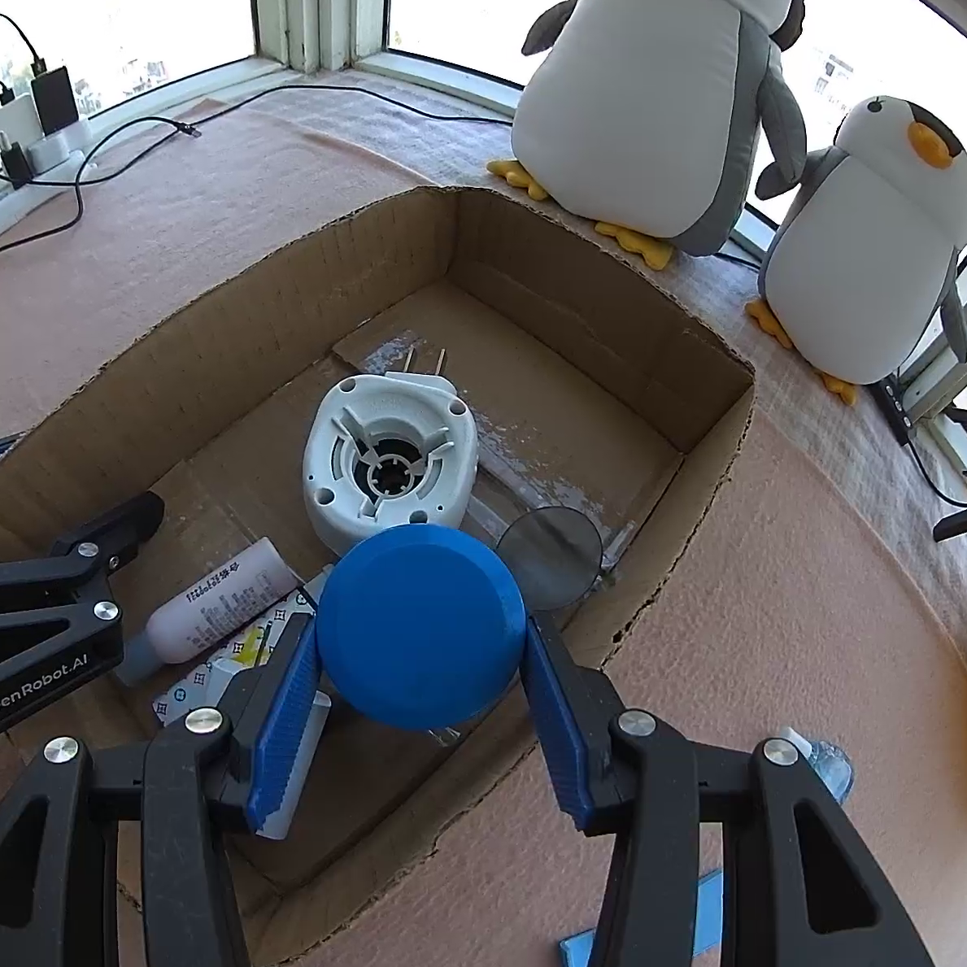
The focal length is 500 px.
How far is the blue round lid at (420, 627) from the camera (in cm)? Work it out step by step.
Actual span ≈ 4.7 cm
Opposite edges: (404, 728), (437, 526)
Span in the image = √((437 − 404)² + (728 − 526)²) = 205 px
Depth = focal length × actual span ÷ span in the image = 500 × 4.7 ÷ 205 = 11.5 cm
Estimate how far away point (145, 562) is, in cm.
17.3
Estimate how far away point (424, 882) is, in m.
0.13
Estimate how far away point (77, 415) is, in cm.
14.2
